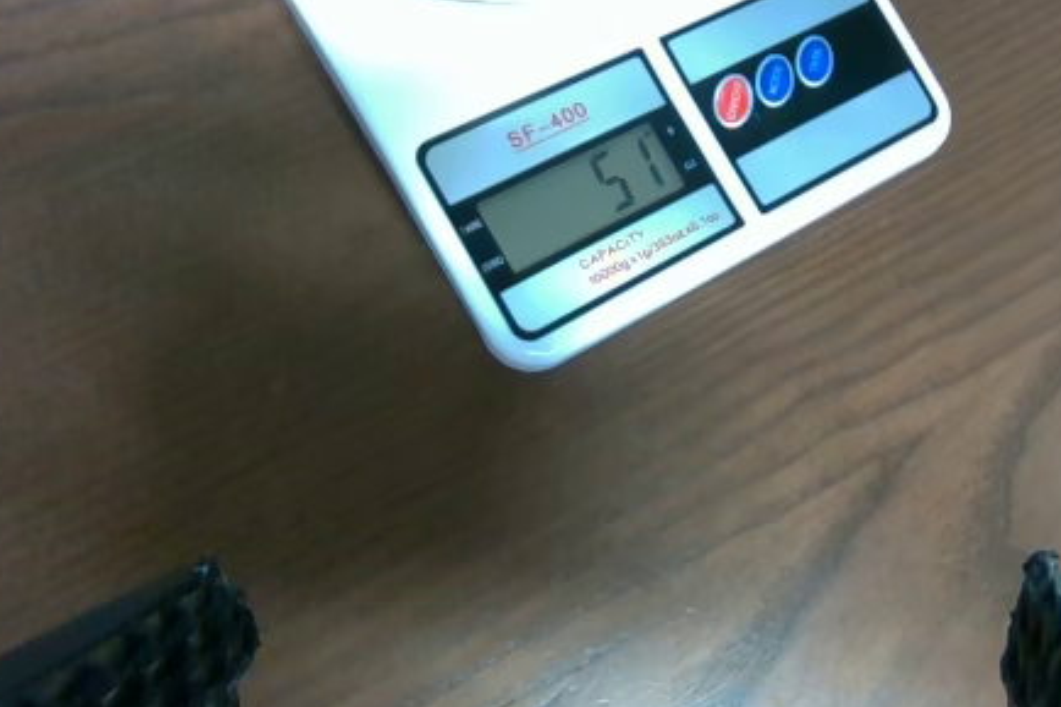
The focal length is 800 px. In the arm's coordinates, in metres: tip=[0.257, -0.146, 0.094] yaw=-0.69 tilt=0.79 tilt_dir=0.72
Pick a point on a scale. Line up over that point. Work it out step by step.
Scale: pixel (636, 81)
Spot straight below the gripper: (559, 610)
Gap right in the image ≈ 0.013 m
Gap up in the image ≈ 0.132 m
Image right, in the arm's axes = (cos(yaw), sin(yaw)) = (cos(-0.69), sin(-0.69)) = (0.771, -0.637)
Image up, in the arm's axes = (-sin(yaw), cos(yaw)) = (0.637, 0.771)
Move = gap right × image right + gap up × image up = 0.013 × (0.771, -0.637) + 0.132 × (0.637, 0.771) = (0.094, 0.093) m
New position = tip + move = (0.257, -0.146) + (0.094, 0.093) = (0.351, -0.053) m
Distance to move = √(0.094² + 0.093²) = 0.132 m
Already lined up (within 0.02 m)? 0.132 ≥ 0.02, so no
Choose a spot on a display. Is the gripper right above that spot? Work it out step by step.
Display: pixel (619, 177)
Spot straight below the gripper: (559, 610)
Gap right in the image ≈ 0.009 m
Gap up in the image ≈ 0.105 m
Image right, in the arm's axes = (cos(yaw), sin(yaw)) = (cos(-0.69), sin(-0.69)) = (0.771, -0.637)
Image up, in the arm's axes = (-sin(yaw), cos(yaw)) = (0.637, 0.771)
Move = gap right × image right + gap up × image up = 0.009 × (0.771, -0.637) + 0.105 × (0.637, 0.771) = (0.074, 0.075) m
New position = tip + move = (0.257, -0.146) + (0.074, 0.075) = (0.331, -0.071) m
Distance to move = √(0.074² + 0.075²) = 0.105 m
Lined up (within 0.02 m)? 0.105 ≥ 0.02, so no
